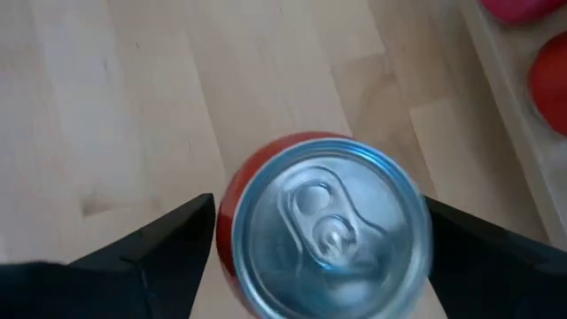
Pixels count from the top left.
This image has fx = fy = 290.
- Fingertips to the can located at <323, 224>: how far? Answer in a sentence.
- The can located at <323, 224> is 29 mm away.
